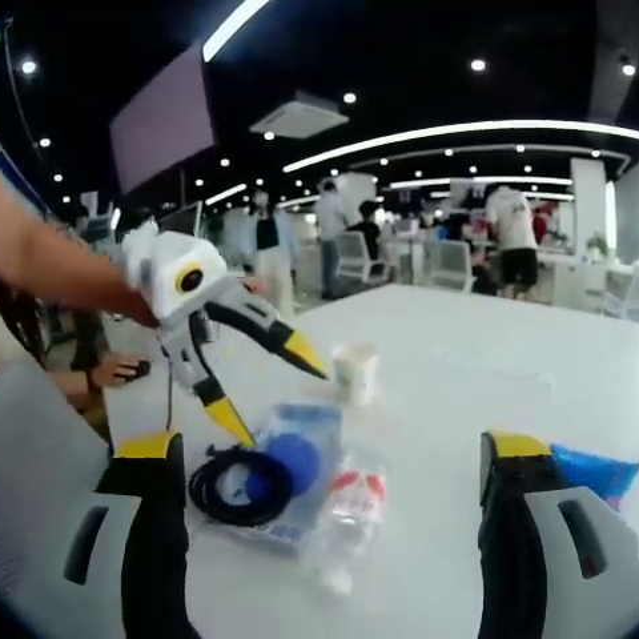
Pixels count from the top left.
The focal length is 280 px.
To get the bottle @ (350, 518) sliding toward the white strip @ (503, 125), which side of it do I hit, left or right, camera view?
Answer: left
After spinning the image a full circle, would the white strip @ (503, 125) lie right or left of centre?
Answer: right
